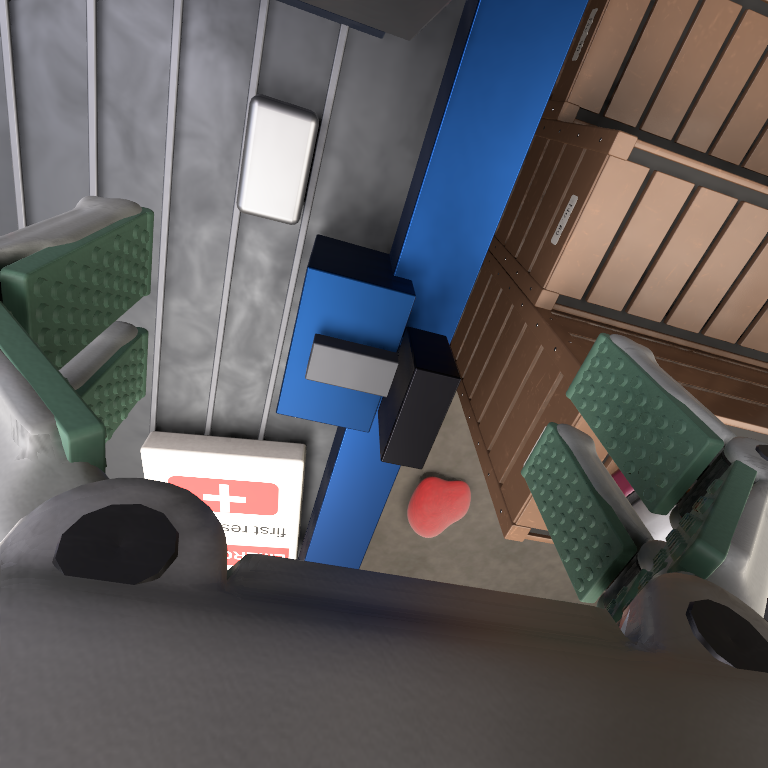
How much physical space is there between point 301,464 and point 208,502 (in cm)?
14.1

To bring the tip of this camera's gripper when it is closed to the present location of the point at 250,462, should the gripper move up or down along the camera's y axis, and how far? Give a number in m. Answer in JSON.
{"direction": "down", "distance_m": 0.104}

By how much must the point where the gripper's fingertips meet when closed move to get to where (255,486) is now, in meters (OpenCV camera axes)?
(-0.163, 0.139, 0.497)

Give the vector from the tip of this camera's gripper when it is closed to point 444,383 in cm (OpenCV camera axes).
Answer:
(5.3, 0.5, 25.8)

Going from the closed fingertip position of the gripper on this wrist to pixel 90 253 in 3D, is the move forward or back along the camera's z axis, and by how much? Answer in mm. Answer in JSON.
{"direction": "back", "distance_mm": 45}

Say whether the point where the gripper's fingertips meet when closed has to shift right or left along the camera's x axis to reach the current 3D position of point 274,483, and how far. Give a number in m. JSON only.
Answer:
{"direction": "left", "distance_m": 0.138}

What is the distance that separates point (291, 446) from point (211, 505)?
135 millimetres

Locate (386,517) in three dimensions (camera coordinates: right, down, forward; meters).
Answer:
(0.010, 0.513, 1.848)

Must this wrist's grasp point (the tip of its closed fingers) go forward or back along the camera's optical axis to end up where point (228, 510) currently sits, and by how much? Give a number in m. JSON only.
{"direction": "forward", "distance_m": 0.517}

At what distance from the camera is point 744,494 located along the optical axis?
74 mm

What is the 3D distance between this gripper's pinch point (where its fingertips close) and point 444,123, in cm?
34.4

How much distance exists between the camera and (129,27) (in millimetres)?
411

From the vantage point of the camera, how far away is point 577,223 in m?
0.676

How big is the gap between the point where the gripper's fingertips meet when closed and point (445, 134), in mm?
344

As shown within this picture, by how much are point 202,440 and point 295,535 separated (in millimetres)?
188

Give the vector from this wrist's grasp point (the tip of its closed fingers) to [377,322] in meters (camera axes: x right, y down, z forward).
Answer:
(-0.002, -0.051, 0.315)

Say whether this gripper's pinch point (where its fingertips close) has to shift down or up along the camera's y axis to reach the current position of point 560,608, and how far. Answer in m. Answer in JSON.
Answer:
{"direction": "down", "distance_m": 0.028}

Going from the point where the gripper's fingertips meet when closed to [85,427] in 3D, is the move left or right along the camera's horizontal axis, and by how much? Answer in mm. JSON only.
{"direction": "left", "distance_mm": 25}

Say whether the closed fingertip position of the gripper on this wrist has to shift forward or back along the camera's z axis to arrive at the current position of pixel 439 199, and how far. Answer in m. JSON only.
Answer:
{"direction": "forward", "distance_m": 0.299}

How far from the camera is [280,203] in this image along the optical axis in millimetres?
450
